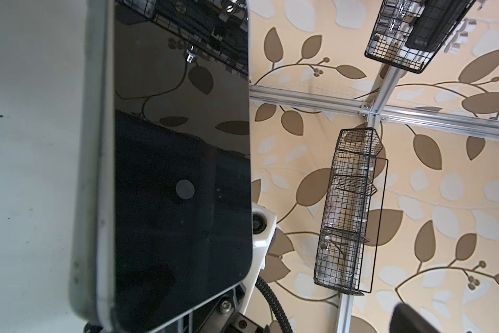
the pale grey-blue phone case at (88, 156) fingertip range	8.3 cm
